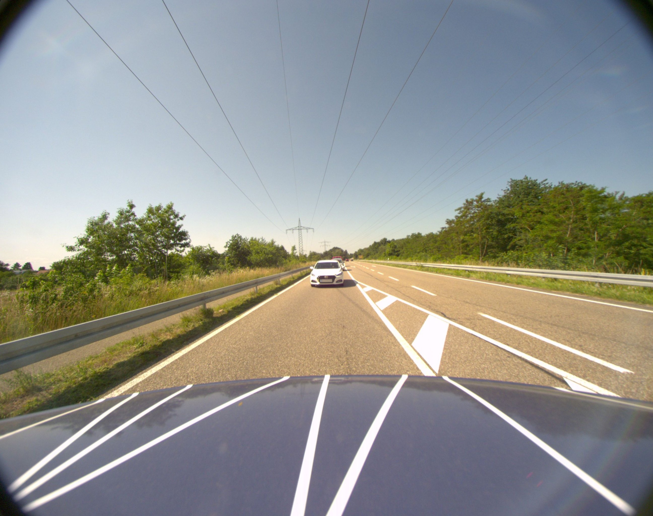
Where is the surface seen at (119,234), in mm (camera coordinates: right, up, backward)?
(-16728, 2073, -18403)

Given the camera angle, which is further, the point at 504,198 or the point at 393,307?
the point at 504,198

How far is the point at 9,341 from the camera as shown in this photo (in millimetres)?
4831

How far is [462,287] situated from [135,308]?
1382 cm

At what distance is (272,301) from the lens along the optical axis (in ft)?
30.1

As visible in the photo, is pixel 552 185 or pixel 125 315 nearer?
pixel 125 315

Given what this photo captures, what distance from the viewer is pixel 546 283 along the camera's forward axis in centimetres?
946

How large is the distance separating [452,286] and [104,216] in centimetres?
2368

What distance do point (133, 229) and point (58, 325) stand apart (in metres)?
15.0

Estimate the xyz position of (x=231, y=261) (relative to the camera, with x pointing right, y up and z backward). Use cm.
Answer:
(-1036, -7, -2456)

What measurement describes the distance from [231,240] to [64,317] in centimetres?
2049

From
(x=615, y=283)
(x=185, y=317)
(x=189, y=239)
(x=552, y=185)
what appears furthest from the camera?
(x=552, y=185)

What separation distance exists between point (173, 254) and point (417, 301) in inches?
1036

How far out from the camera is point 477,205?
26.5 meters

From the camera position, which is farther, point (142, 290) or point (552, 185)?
point (552, 185)

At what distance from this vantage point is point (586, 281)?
25.7ft

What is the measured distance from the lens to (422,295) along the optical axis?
32.3ft

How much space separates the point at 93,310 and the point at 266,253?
74.5 ft

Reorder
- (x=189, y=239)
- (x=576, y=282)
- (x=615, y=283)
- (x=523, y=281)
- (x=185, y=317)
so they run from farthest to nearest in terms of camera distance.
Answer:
1. (x=189, y=239)
2. (x=523, y=281)
3. (x=576, y=282)
4. (x=615, y=283)
5. (x=185, y=317)

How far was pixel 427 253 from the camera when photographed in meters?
42.6

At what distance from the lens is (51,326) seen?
19.4ft

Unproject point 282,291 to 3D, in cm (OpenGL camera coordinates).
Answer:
(-243, -163, -1218)

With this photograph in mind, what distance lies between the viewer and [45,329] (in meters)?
5.56
